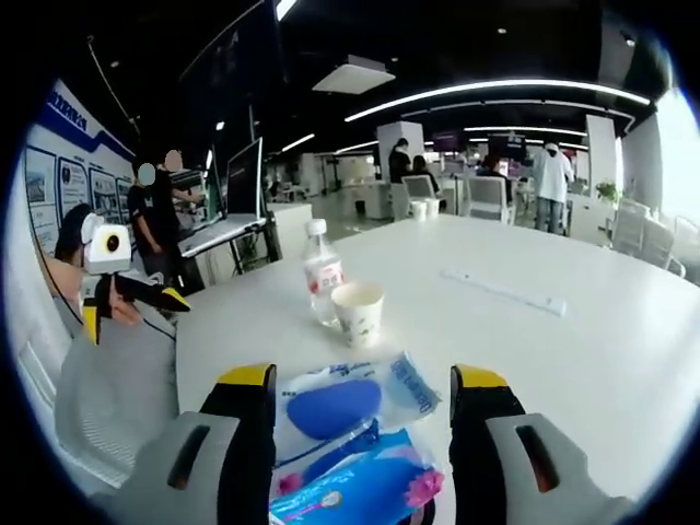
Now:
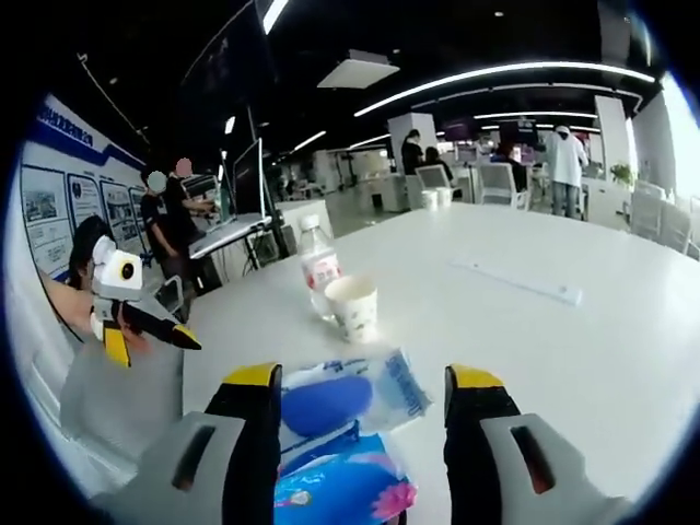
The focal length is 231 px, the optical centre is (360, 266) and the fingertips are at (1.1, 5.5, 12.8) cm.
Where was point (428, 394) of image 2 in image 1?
[439, 392]
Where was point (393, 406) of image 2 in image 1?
[403, 406]
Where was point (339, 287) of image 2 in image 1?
[345, 293]
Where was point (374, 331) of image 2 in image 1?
[377, 336]
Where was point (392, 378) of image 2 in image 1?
[398, 381]
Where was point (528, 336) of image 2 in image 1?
[519, 342]
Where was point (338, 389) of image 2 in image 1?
[347, 392]
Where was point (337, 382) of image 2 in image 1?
[345, 385]
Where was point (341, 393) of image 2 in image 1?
[351, 395]
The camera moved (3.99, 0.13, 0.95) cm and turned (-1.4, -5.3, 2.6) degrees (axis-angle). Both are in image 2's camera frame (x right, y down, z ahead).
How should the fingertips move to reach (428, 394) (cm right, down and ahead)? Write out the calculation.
Match in image 1: (439, 392)
Lens distortion: too large to triangulate
Depth by eye: about 19.0 cm
Right of the camera: about 6.5 cm
Down from the camera: about 12.2 cm
Offset = (right, down, depth) - fingertips = (6.5, 12.2, 19.0) - (1.1, 5.5, 12.8) = (5.4, 6.7, 6.2) cm
Between the fingers? no
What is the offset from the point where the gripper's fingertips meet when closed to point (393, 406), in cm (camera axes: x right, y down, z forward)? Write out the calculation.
Match in image 1: (403, 406)
Lens distortion: too large to triangulate
Depth by eye: about 20.3 cm
Right of the camera: about 3.3 cm
Down from the camera: about 14.2 cm
Offset = (right, down, depth) - fingertips = (3.3, 14.2, 20.3) - (1.1, 5.5, 12.8) = (2.2, 8.7, 7.5) cm
Between the fingers? no
